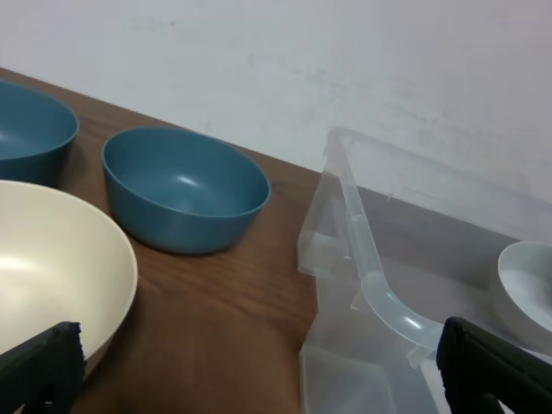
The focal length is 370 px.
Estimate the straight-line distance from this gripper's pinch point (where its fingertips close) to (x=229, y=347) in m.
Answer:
0.206

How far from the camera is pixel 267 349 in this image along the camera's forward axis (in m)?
0.297

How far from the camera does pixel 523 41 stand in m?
0.524

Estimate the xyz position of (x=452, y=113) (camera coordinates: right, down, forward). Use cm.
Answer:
(26.3, -14.1, 57.4)

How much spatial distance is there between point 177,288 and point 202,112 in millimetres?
346

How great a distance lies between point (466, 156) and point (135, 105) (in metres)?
0.531

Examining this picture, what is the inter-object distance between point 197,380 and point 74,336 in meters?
0.186

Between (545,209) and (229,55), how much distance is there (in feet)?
1.439

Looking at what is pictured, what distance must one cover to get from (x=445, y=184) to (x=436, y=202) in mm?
22

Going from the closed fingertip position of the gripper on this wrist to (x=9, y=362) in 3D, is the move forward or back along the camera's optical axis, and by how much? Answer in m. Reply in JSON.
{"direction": "back", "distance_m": 0.027}

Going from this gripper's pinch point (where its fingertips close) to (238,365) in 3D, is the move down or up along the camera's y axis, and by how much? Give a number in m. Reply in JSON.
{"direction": "down", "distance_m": 0.083}

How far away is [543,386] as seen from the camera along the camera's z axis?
65mm

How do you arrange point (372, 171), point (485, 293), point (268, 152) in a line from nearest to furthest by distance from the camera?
point (372, 171)
point (485, 293)
point (268, 152)

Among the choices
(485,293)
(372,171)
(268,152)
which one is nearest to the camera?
(372,171)

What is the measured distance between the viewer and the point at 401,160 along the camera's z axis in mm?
396

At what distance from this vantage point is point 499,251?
44.2cm

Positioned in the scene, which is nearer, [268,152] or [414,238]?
[414,238]

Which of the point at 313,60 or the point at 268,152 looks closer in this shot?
the point at 313,60

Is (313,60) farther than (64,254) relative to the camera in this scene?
Yes

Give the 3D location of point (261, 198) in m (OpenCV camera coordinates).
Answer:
(-0.015, -0.009, 0.373)

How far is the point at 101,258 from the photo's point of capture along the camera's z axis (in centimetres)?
26.1

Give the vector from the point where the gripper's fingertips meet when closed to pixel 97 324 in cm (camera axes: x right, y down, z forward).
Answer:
(-11.4, 4.6, 15.0)

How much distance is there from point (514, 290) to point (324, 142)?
323mm

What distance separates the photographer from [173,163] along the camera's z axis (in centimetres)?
43.3

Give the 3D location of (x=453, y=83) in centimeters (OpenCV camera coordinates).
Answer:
(25.5, -17.8, 55.2)

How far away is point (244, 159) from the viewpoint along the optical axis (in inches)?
16.57

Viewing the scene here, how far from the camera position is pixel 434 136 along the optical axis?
59.2 centimetres
